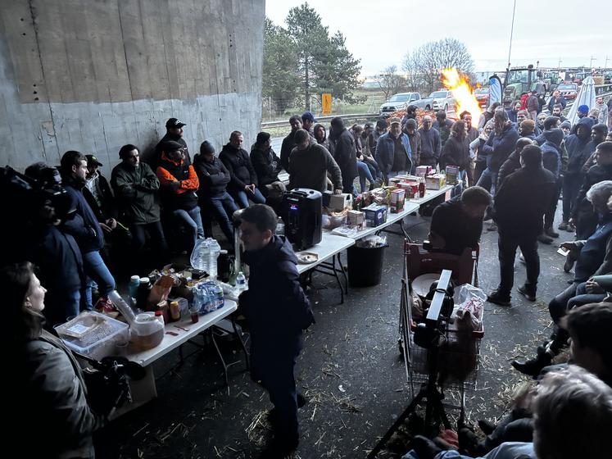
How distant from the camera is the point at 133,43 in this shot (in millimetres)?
5816

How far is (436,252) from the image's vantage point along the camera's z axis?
3703 millimetres

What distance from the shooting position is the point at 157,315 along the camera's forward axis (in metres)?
3.01

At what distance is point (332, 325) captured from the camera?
14.9ft

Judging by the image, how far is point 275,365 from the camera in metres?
2.71

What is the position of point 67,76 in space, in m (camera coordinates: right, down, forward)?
(-3.07, -1.97, 5.15)

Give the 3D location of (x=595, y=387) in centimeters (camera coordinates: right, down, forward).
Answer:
(93, 51, 128)

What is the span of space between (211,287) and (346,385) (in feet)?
4.96

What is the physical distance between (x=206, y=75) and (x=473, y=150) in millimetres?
5968

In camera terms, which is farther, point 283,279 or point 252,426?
point 252,426

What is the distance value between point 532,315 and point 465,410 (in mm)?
1974

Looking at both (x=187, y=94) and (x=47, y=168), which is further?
(x=187, y=94)

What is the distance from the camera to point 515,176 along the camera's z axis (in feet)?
14.7

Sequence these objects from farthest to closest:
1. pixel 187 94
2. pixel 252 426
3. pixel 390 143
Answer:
pixel 390 143, pixel 187 94, pixel 252 426

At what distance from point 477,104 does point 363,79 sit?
46.7 feet

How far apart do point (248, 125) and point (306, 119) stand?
132 cm

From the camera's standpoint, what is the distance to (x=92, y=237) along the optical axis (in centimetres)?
413

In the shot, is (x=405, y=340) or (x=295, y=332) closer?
(x=295, y=332)

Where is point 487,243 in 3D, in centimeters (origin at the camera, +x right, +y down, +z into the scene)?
(304, 24, 672)

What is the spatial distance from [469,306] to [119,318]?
2.70m

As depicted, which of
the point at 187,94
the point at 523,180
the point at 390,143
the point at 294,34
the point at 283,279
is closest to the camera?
the point at 283,279

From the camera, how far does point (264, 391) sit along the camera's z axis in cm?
358

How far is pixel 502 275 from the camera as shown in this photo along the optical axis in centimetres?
488
